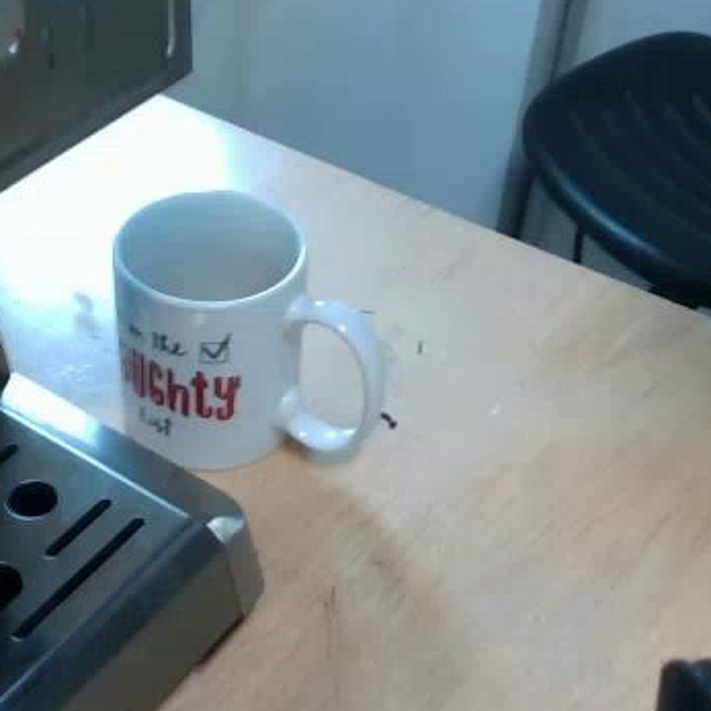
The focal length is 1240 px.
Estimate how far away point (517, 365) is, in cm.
59.8
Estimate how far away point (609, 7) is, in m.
1.21
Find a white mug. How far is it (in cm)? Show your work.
Position in the image: (214, 386)
Opposite edges: (238, 193), (260, 457)
Size in the image = √((260 − 238)² + (457 − 193)²) = 265 px
Actual size ≈ 11.3 cm
Depth = focal length × actual size / size in the image = 1240 × 11.3 / 265 = 52.9 cm
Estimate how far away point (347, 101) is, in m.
1.46
